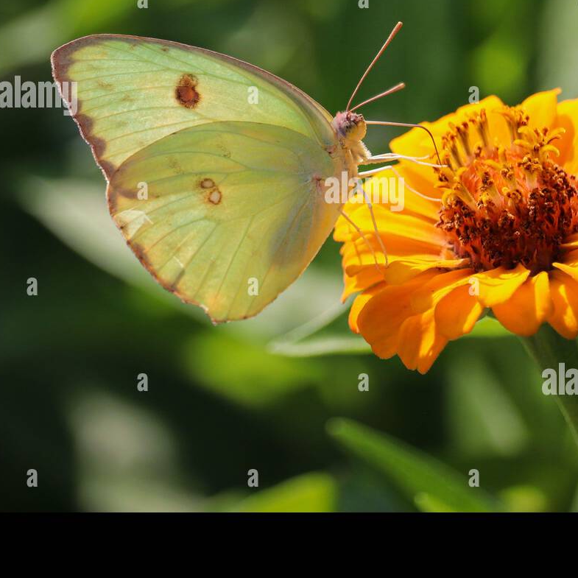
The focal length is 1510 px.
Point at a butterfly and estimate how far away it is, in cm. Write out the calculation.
Location: (212, 163)
Edge pixels: (57, 48), (376, 261)
Span in pixels = √((376 − 57)² + (261 − 48)²) = 384 px
Real span ≈ 4.5 cm
Depth = focal length × real span ÷ span in pixels = 1510 × 4.5 ÷ 384 = 17.7 cm
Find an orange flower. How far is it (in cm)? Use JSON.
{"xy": [510, 221], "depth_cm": 15.7}
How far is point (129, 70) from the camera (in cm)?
17.5
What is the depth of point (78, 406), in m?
0.235
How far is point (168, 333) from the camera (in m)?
0.225
